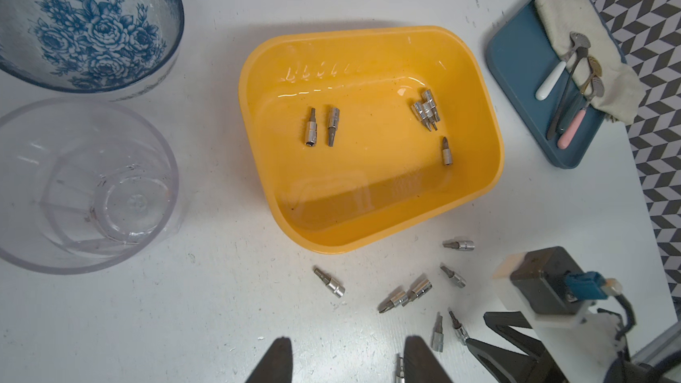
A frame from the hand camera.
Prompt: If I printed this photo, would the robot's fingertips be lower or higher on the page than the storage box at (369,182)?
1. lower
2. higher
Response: 1

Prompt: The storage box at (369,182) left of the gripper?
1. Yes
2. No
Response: 2

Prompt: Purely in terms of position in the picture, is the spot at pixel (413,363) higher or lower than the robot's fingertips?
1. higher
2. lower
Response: 2

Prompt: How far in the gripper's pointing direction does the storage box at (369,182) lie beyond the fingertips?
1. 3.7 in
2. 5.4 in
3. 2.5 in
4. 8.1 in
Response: 4

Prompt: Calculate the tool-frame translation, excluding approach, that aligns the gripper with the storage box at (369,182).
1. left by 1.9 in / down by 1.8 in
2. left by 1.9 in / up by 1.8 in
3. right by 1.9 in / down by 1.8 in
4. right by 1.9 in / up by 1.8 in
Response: 3

